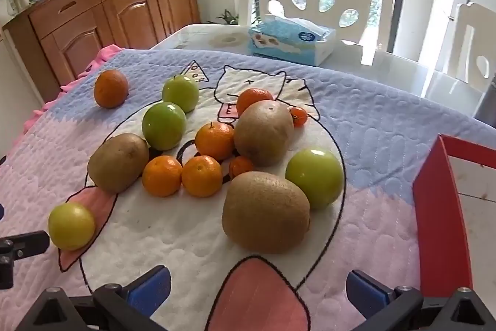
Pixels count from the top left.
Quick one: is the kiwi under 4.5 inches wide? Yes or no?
Yes
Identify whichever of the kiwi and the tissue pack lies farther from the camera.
The tissue pack
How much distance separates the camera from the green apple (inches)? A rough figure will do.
Approximately 8 inches
